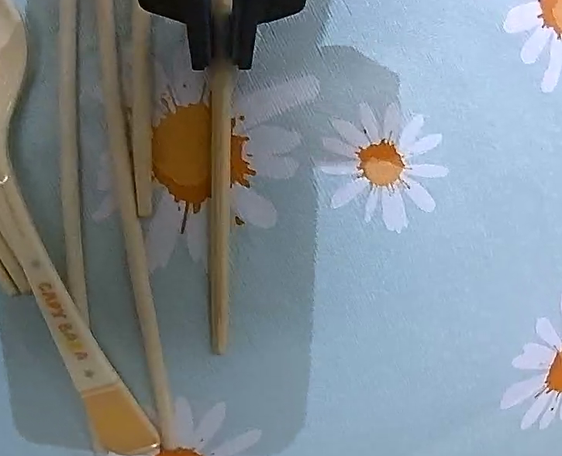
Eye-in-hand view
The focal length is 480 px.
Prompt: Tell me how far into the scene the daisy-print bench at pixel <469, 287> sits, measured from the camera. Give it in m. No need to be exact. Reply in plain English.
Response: Measured from the camera, the daisy-print bench at pixel <469, 287> is 0.15 m away.

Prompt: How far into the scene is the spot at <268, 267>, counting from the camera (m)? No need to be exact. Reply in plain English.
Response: The image puts the spot at <268, 267> at a depth of 0.14 m.

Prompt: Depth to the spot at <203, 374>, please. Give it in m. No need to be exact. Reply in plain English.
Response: The camera's distance to the spot at <203, 374> comes out to 0.14 m.

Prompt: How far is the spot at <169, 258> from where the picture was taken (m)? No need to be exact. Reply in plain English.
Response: The z-distance from the camera to the spot at <169, 258> is 0.13 m.

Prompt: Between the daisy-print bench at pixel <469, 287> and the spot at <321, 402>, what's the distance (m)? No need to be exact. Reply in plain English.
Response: The Euclidean distance from the daisy-print bench at pixel <469, 287> to the spot at <321, 402> measures 0.06 m.

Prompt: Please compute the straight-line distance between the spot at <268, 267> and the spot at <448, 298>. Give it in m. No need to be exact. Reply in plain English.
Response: Taking depth into account, the spot at <268, 267> and the spot at <448, 298> are 0.06 m apart.

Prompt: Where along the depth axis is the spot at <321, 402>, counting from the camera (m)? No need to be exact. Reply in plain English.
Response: The spot at <321, 402> appears at a camera distance of 0.15 m.

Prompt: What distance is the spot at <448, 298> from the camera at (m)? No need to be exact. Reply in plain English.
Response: In this image, the depth of the spot at <448, 298> is roughly 0.15 m.

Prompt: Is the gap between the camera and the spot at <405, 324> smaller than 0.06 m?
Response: No.

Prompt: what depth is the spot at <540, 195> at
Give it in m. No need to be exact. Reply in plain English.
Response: From the lens, the spot at <540, 195> is about 0.14 m away.

